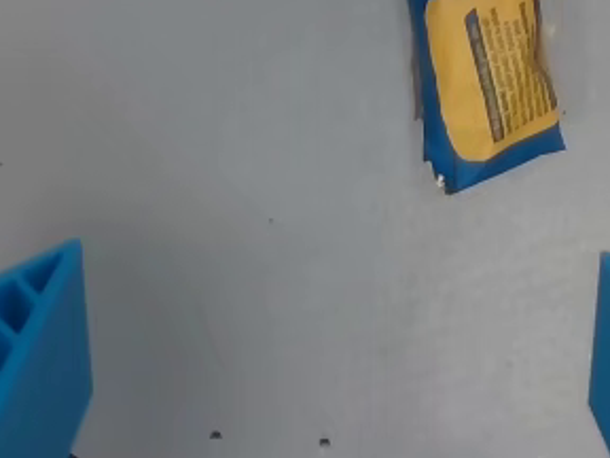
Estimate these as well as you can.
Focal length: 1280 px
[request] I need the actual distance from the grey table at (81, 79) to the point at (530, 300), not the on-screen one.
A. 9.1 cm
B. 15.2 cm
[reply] B
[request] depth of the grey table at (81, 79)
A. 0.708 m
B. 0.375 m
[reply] B
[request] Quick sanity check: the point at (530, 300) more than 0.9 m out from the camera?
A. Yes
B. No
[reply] B
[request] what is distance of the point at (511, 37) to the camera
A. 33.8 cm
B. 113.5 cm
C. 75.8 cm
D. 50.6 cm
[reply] A
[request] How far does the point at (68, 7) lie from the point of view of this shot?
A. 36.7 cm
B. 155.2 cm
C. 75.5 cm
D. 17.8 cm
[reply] A
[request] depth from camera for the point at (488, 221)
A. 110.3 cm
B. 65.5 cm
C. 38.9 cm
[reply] C
